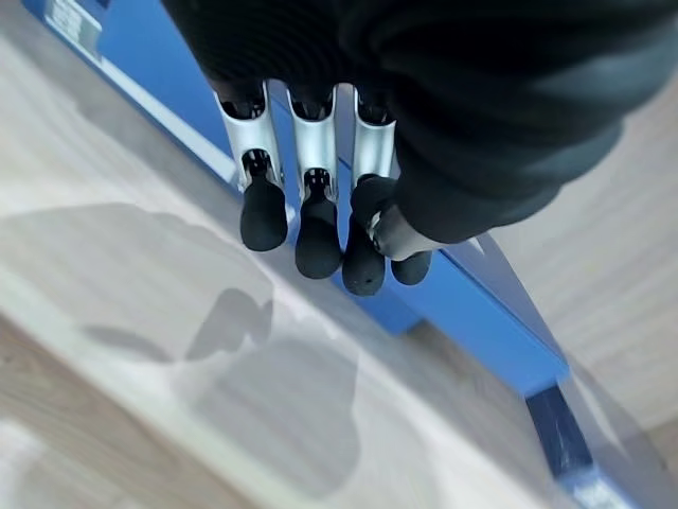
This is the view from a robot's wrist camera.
[request] 20 cm — is the point at (390, 336) closer than that to the camera?
1. Yes
2. No
[reply] 2
[request] Could you tell me how far apart the point at (225, 202) and the point at (185, 426) really are?
1. 7.2 cm
2. 13.3 cm
[reply] 2
[request] Estimate the camera's range to the point at (564, 489).
1. 27.4 cm
2. 16.8 cm
[reply] 1
[request] What distance separates the point at (185, 426) from the camera?
1. 7.0 cm
2. 19.6 cm
3. 11.7 cm
4. 32.8 cm
[reply] 3
[request] How far is the point at (574, 296) away from the point at (210, 363)?
1. 47.5 cm
2. 11.8 cm
3. 23.7 cm
[reply] 1
